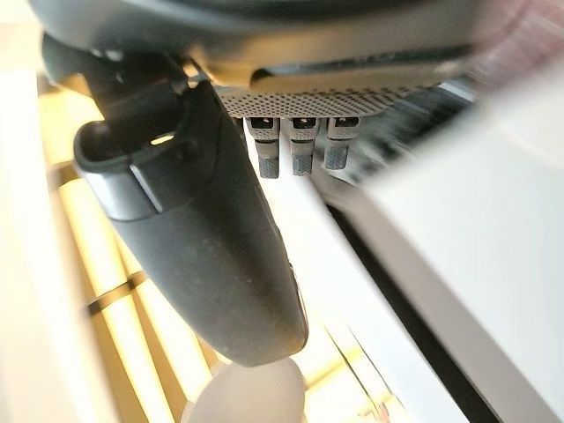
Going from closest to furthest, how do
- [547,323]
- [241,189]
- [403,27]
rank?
[403,27] → [241,189] → [547,323]

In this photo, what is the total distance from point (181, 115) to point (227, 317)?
0.057 metres

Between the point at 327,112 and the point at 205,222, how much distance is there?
1.98 inches

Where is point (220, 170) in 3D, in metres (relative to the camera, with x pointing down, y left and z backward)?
(-0.011, 0.014, -0.060)

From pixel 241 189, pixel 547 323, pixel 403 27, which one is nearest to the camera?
pixel 403 27

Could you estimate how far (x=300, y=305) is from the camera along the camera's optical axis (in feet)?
0.337

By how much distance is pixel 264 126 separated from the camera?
0.146 metres

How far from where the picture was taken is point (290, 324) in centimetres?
9.5

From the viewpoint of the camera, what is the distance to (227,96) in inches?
2.94

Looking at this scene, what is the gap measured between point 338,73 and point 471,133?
412 millimetres

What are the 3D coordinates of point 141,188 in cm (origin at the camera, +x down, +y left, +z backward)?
(-0.7, 2.9, -5.5)

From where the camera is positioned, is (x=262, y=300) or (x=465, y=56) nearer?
(x=465, y=56)

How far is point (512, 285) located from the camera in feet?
0.939

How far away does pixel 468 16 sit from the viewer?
4.5 cm

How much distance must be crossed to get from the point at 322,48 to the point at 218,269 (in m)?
0.054

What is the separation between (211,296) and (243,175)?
0.035m

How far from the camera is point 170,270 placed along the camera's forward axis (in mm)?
67

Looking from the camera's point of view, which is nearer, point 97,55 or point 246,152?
point 97,55

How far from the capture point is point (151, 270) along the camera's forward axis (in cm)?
6.8

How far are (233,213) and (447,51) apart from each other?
0.177 feet

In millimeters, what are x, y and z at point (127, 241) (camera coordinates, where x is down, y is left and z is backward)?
(5, 37, -64)

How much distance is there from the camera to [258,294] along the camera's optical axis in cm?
7.9

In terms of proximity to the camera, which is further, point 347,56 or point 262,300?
point 262,300
